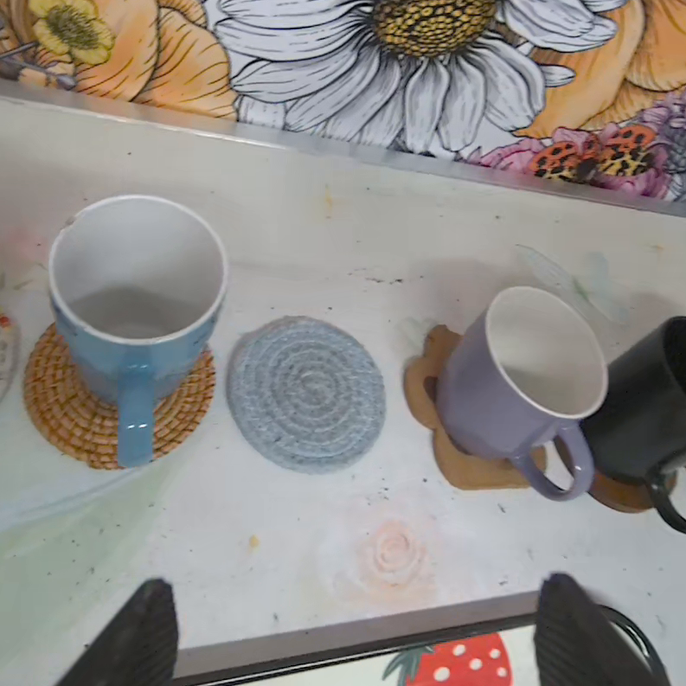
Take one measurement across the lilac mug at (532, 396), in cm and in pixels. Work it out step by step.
Physical span ~ 10.6 cm
Endpoints: (498, 459), (578, 315)
Span in pixels = sqrt((578 - 498)**2 + (459 - 315)**2) = 165 px
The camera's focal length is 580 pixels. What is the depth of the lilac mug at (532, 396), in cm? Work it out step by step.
Depth = focal length * physical span / span in pixels = 580 * 10.6 / 165 = 37.3 cm
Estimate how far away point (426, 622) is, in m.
0.34
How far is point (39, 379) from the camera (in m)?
0.34
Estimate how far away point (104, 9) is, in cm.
45.0
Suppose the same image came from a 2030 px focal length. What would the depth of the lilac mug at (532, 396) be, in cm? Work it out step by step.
Depth = focal length * physical span / span in pixels = 2030 * 10.6 / 165 = 130.4 cm
